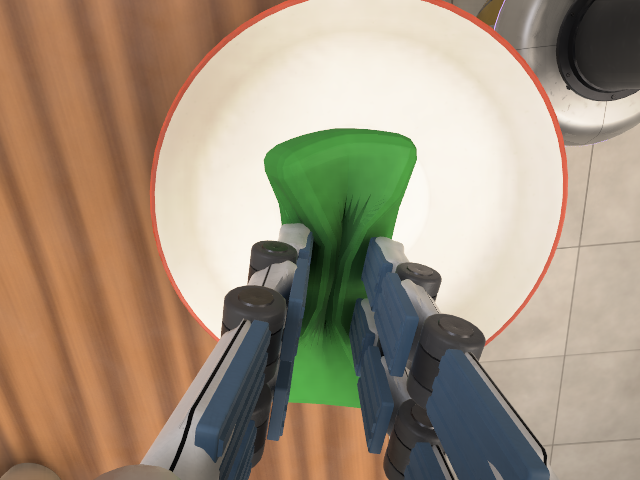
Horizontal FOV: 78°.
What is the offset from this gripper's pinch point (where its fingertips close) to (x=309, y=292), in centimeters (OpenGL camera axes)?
(-0.9, 0.3, -1.6)

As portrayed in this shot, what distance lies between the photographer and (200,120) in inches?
11.16

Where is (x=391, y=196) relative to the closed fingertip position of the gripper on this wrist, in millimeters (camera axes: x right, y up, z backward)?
(22, 41, -1)

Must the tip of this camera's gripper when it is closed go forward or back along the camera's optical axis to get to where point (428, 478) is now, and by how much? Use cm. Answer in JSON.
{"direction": "back", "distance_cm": 5.6}

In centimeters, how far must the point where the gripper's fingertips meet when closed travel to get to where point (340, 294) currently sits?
1.5

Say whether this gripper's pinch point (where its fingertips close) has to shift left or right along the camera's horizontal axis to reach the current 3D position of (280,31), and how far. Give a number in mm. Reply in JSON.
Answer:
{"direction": "left", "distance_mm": 31}

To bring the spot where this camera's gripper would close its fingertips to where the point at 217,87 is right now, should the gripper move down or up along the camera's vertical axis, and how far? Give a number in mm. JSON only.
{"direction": "up", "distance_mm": 131}

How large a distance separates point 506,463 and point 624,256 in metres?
1.475

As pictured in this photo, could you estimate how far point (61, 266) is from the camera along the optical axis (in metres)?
0.364

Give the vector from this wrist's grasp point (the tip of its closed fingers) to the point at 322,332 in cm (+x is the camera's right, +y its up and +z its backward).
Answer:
(-0.4, -1.7, -3.2)

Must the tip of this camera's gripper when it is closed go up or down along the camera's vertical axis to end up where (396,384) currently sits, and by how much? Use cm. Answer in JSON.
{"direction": "down", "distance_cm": 1.9}

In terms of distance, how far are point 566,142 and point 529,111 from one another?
0.596 m

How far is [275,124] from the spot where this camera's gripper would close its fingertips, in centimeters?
20.2

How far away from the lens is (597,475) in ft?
5.033

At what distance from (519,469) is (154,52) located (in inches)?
13.41

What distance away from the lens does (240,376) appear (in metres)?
0.070

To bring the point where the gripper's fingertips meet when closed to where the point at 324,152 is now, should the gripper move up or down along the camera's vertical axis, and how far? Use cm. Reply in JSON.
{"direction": "up", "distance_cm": 5.6}

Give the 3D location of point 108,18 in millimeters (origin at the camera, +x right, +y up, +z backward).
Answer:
(-159, 166, -296)

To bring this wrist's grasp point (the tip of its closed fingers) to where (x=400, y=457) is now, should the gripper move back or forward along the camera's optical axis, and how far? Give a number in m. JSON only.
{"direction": "back", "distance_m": 0.042}

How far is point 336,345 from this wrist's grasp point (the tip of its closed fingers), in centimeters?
3.6
